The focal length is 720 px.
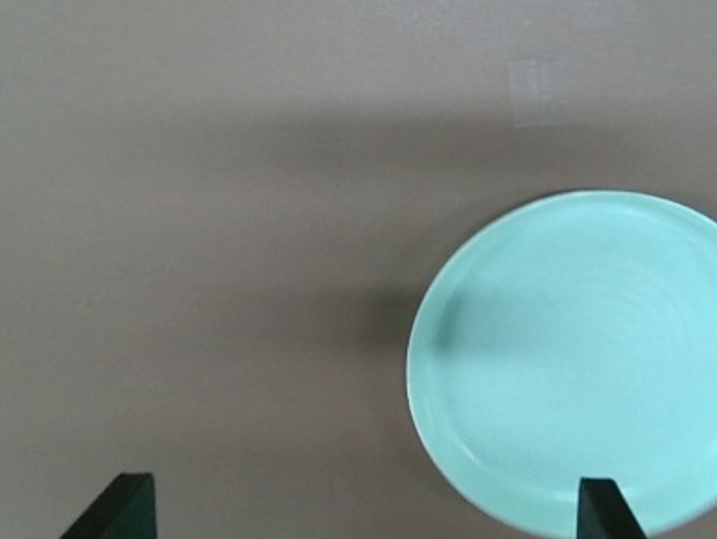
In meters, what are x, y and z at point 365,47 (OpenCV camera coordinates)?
(0.004, -0.104, 0.327)

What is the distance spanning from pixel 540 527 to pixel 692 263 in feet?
0.524

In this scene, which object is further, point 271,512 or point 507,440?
point 271,512

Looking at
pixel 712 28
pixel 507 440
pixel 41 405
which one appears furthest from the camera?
pixel 41 405

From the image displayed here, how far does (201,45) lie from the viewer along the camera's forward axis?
0.337 m

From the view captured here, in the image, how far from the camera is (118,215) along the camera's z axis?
1.207 ft

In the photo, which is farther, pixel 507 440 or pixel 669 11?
pixel 507 440

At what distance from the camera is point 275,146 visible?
0.347 metres

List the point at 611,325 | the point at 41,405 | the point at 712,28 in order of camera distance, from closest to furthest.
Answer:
the point at 712,28
the point at 611,325
the point at 41,405

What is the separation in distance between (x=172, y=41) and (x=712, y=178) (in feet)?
0.867

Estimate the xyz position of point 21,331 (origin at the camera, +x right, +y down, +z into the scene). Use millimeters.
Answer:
(-178, 32, 395)

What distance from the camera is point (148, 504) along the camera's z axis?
0.509ft

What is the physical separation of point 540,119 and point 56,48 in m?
0.234

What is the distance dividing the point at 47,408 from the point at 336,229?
191 millimetres

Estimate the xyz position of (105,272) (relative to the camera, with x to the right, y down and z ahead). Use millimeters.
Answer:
(-129, 1, 378)

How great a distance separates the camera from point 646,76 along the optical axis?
31.5 cm

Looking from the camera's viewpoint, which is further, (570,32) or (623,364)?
(623,364)

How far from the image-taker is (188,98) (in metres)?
0.345

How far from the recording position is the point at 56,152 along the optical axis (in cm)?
36.2

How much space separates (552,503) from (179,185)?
254 millimetres

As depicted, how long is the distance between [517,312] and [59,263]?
0.235 meters

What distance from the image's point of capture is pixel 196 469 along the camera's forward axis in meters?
0.407

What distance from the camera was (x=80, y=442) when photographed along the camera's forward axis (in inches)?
16.17
